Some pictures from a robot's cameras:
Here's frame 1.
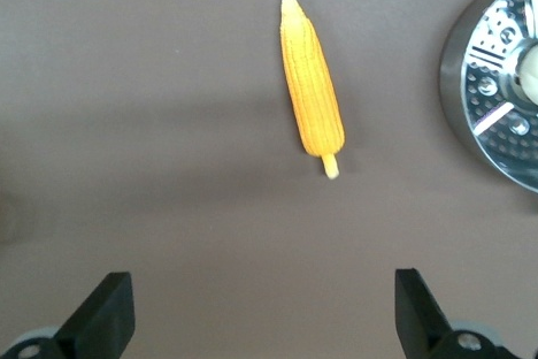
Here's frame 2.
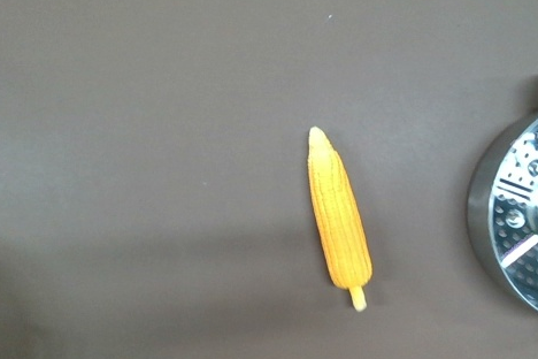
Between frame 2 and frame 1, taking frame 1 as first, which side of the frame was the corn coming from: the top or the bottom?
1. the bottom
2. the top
2
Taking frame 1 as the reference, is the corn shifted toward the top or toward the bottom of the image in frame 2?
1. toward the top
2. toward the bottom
2
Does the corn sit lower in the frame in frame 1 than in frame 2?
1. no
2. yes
1
